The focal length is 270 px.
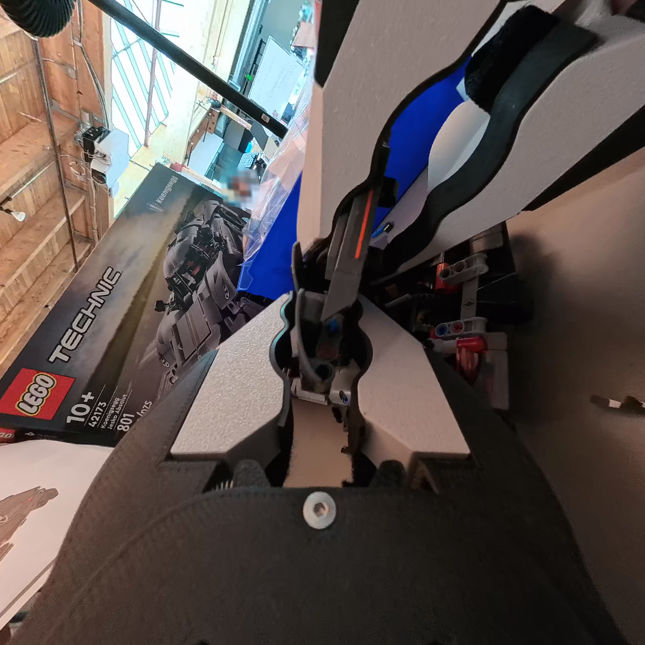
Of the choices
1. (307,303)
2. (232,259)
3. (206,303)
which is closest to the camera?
(307,303)

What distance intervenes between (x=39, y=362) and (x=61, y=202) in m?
5.847

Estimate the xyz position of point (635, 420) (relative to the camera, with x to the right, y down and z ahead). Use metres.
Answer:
(0.111, 0.035, 0.096)

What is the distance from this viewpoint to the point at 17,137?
3.072 meters

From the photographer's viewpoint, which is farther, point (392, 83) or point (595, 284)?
point (595, 284)

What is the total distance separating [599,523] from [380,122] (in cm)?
15.0

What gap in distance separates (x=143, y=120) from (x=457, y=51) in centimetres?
662.5

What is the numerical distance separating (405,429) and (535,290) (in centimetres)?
12.3

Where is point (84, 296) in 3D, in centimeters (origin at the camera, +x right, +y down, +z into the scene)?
(-25.8, -2.9, 29.4)

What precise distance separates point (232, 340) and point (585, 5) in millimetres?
132

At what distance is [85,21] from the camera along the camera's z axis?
2.821 m

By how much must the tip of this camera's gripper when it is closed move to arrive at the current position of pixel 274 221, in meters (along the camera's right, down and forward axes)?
(-0.048, -0.086, 0.121)

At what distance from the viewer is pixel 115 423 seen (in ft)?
0.876

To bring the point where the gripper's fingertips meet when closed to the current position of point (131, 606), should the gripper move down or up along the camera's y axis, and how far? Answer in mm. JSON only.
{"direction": "down", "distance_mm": 56}

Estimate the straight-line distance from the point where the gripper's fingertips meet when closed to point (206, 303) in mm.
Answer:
268

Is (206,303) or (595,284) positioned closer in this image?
(595,284)

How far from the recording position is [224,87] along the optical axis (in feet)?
3.381

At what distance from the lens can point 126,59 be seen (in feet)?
13.484

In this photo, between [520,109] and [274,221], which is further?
[274,221]

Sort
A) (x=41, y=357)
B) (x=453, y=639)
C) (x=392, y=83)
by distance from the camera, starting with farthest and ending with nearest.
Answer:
(x=41, y=357) → (x=392, y=83) → (x=453, y=639)

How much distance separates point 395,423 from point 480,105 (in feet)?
0.343

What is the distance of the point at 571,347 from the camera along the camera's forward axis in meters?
0.119

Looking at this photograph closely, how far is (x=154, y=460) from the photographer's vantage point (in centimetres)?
6.1

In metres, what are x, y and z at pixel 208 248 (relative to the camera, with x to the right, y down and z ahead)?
(-0.170, -0.110, 0.403)

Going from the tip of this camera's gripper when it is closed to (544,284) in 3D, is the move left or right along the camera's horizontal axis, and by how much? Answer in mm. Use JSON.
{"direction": "right", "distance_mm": 113}

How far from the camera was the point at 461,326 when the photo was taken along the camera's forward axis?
129 millimetres

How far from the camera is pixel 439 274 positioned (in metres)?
0.150
